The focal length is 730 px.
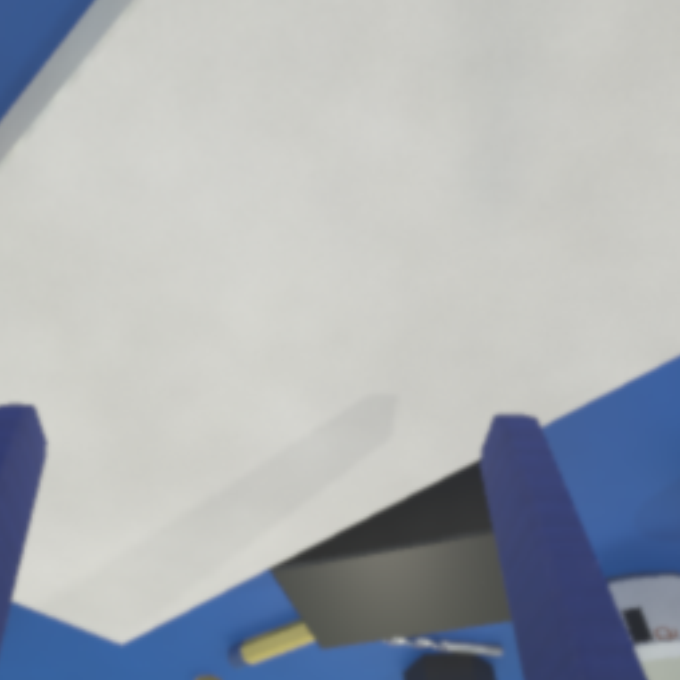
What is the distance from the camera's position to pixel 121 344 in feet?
0.459

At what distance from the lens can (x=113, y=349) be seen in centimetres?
14.1

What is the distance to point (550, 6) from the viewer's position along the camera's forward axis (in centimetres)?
10.5

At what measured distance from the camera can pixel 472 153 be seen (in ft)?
0.391

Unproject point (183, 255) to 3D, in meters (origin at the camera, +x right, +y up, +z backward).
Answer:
(-0.028, 0.015, -0.127)

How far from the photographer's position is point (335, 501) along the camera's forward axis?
0.180 metres

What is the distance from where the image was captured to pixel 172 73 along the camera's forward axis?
10.6cm

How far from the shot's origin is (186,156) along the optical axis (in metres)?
0.114

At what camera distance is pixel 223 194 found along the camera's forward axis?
0.393 feet
